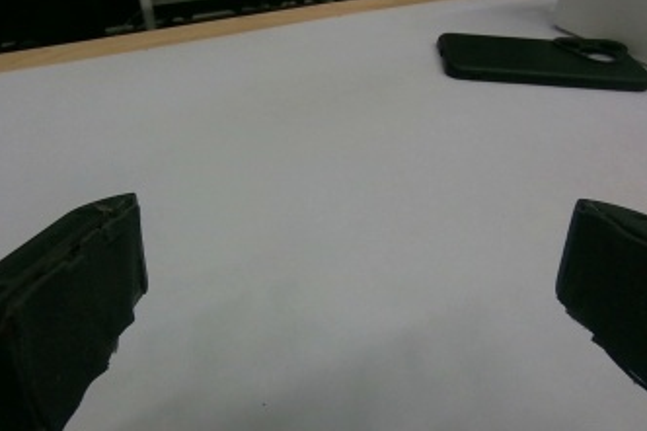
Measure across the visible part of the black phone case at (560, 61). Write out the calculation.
Actual span ≈ 16.4 cm
Edge pixels: (442, 53), (642, 67)
Apparent span = √((642 − 442)² + (67 − 53)²) = 200 px
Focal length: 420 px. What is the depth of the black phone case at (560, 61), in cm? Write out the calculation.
Distance from the camera = focal length × actual span / apparent span = 420 × 16.4 / 200 = 34.4 cm
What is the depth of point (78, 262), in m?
0.067
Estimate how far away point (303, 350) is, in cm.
16.6
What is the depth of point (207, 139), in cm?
27.1
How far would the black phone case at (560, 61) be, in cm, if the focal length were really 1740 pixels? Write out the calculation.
Distance from the camera = focal length × actual span / apparent span = 1740 × 16.4 / 200 = 142.7 cm
